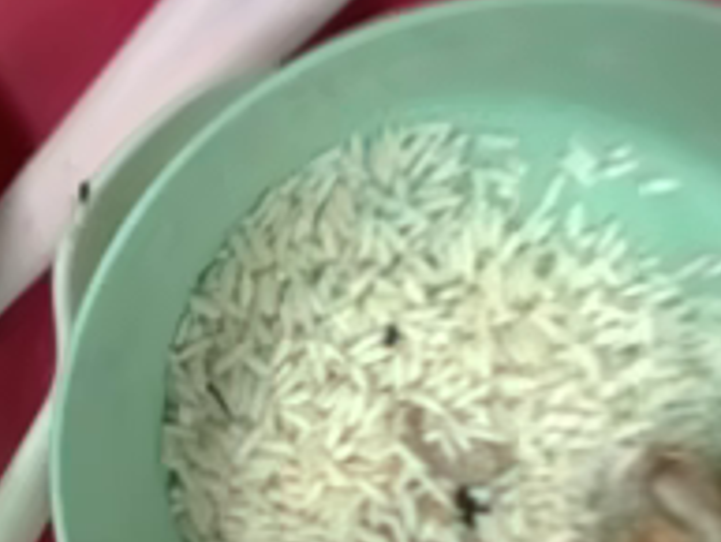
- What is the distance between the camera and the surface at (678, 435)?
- 0.194 m
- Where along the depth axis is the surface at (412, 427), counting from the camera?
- 0.187 m
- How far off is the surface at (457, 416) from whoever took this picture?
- 0.188 m
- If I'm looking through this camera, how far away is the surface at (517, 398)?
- 0.190 m
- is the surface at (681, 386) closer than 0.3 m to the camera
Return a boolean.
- true
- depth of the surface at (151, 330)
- 0.178 m
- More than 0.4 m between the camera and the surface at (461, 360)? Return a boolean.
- false
